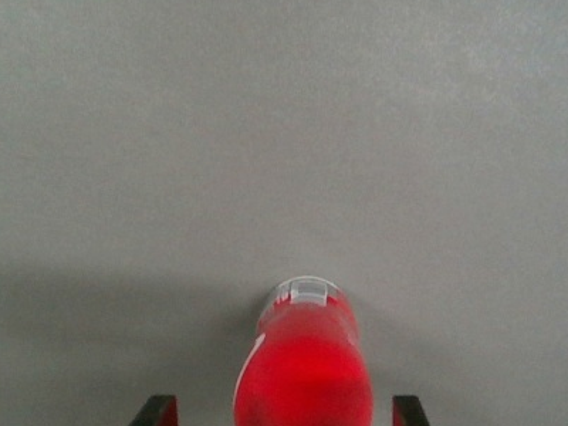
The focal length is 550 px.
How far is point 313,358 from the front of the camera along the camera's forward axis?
186 millimetres

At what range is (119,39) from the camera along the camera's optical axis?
29.4cm

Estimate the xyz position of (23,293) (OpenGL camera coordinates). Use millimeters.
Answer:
(-145, -45, -310)

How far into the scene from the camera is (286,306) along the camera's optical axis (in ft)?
0.831

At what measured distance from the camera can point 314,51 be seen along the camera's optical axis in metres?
0.291

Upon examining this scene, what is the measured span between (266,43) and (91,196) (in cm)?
12.5

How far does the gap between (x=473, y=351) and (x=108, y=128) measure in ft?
0.777

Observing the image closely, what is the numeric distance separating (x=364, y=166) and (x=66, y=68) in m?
0.167

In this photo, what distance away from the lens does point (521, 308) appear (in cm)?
30.1

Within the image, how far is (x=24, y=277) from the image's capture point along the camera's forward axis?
0.309m

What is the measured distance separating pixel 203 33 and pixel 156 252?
12.0 centimetres

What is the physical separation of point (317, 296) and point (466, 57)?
0.149 meters

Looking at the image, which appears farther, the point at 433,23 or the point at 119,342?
the point at 119,342

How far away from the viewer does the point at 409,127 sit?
0.293 meters

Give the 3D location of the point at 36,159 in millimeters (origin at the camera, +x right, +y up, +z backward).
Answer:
(-133, 29, -302)

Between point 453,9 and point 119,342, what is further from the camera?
point 119,342

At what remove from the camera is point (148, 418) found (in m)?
0.131

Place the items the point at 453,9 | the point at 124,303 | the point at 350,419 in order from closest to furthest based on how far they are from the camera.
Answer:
1. the point at 350,419
2. the point at 453,9
3. the point at 124,303

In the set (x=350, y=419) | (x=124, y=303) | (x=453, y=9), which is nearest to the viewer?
(x=350, y=419)

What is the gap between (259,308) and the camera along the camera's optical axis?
30.6 centimetres

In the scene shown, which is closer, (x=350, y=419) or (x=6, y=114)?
(x=350, y=419)

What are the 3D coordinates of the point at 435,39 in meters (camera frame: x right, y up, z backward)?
(0.080, 0.092, -0.288)

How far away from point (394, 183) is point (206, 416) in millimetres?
170
